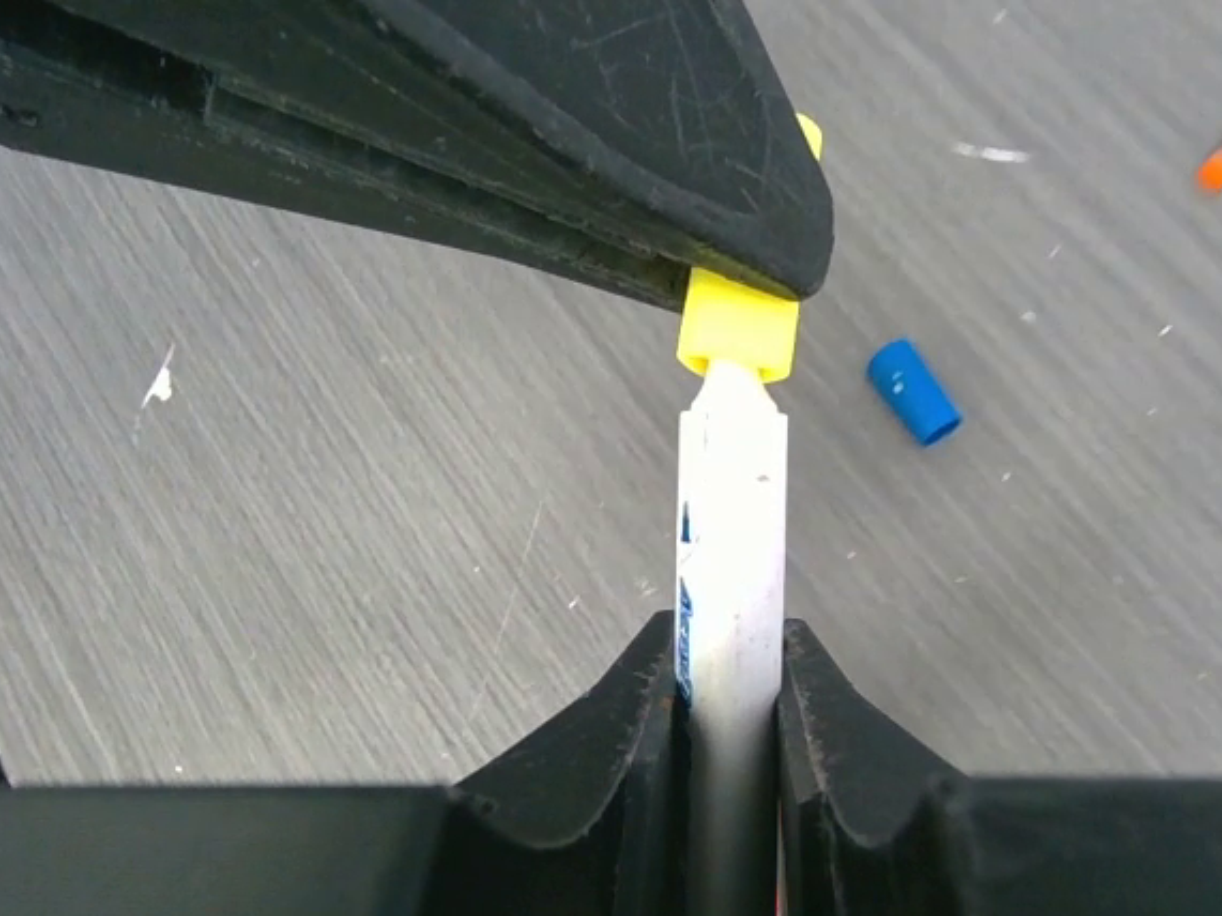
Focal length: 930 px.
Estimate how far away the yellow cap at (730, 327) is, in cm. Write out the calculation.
True span ≈ 1.3 cm
Endpoints: (684, 318), (795, 340)
Span in pixels = √((795 - 684)² + (340 - 318)²) = 113 px
Depth = focal length × true span / span in pixels = 930 × 1.3 / 113 = 10.7 cm
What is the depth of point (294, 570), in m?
0.29
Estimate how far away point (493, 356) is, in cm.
30.7
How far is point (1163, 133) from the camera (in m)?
0.31
